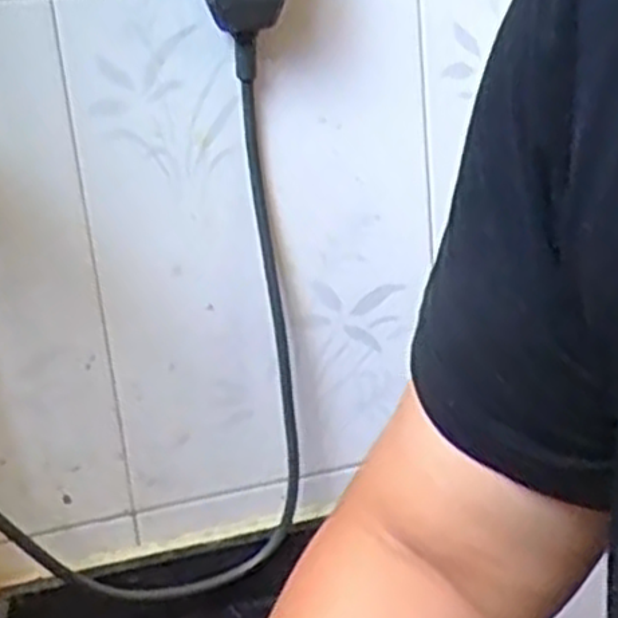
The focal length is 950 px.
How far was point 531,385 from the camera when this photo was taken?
29.8 cm

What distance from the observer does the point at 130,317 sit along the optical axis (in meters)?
0.54

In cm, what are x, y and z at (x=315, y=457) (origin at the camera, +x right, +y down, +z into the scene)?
(0.4, 9.2, 58.7)

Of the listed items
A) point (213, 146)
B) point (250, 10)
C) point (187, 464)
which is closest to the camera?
point (250, 10)

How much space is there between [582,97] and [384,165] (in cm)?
29.2

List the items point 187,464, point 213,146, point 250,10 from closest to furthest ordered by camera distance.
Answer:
1. point 250,10
2. point 213,146
3. point 187,464

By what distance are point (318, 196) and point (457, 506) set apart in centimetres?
24.3

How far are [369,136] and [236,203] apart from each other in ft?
0.28

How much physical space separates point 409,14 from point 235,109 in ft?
0.37

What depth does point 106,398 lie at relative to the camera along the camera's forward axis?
54.6 centimetres

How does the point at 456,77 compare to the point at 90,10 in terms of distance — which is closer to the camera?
the point at 90,10

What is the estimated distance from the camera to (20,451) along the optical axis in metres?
0.54

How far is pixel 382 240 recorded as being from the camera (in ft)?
1.83

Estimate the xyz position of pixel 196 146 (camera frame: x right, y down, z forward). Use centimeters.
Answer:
(-6.2, -8.9, 51.8)

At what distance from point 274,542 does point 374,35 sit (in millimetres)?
303

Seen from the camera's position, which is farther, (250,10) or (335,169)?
(335,169)

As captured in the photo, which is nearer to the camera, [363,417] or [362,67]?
[362,67]

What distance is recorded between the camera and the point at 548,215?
271 millimetres

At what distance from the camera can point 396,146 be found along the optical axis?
1.788ft

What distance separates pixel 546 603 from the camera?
0.37 metres

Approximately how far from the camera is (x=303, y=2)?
50.7 cm

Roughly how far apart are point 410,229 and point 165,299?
0.491 feet

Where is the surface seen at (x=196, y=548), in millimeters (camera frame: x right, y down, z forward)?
(-68, 144, 575)
